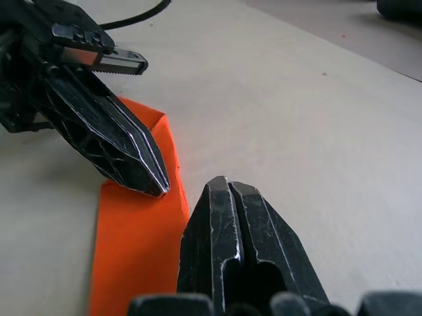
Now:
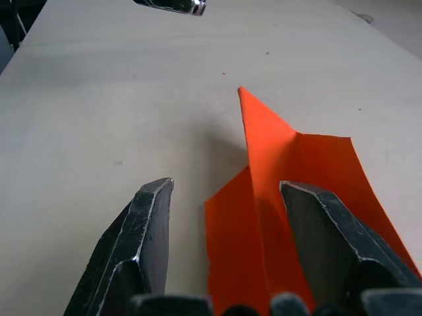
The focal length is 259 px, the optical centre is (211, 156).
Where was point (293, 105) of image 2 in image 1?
[196, 62]
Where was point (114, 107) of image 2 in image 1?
hidden
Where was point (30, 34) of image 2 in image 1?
out of view
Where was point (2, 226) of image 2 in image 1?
out of view
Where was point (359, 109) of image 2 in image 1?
[252, 58]
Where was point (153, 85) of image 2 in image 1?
hidden
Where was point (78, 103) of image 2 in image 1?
out of view
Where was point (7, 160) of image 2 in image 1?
out of view
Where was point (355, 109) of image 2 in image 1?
[249, 59]
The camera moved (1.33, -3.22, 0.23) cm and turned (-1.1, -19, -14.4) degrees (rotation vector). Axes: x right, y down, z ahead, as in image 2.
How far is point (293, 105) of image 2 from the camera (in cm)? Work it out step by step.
Same point in image 1: (196, 62)
Lens distortion: small
Without the rotation = (196, 62) rotated by (1.1, 19, 14.4) degrees = (310, 62)
Disparity in y = 62 - 105 = -43 px
Pixels from centre = 62 - 156 = -94 px
Depth = (focal length × move down - pixels from centre × move ahead) / disparity = (259 × (-3.22) - (-94) × 0.23) / (-43) = (-833.98 - (-21.62)) / (-43) = -812.36 / (-43) = 18.9 cm
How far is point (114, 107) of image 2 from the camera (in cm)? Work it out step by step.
Same point in image 1: hidden, so can't triangulate
Depth by eye ≈ 19.4 cm
